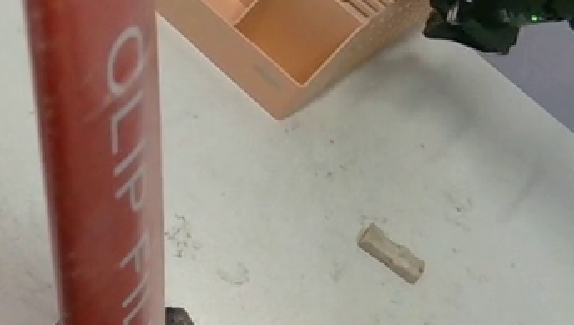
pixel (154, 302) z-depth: 85 mm
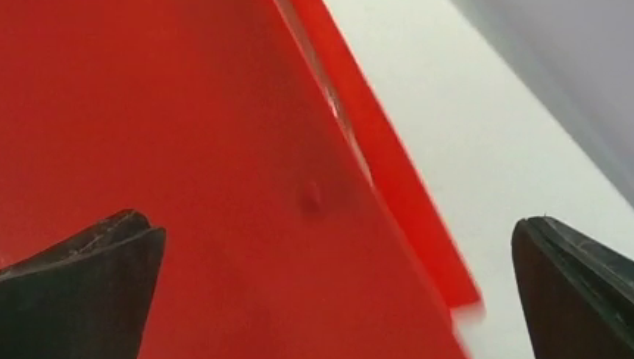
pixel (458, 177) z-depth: 635 mm
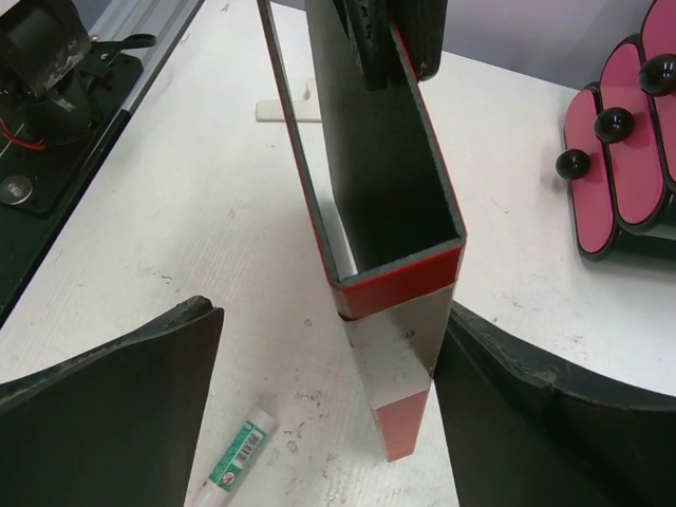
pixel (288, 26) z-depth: 537 mm
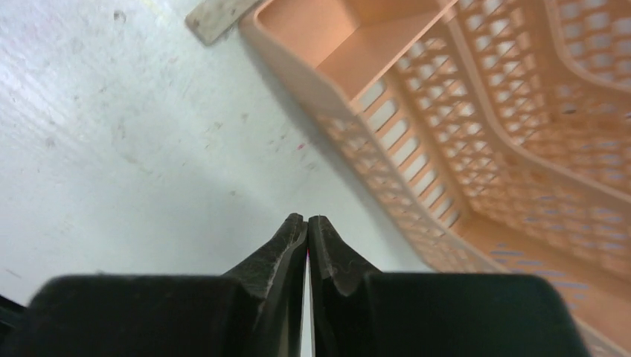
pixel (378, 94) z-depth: 287 mm
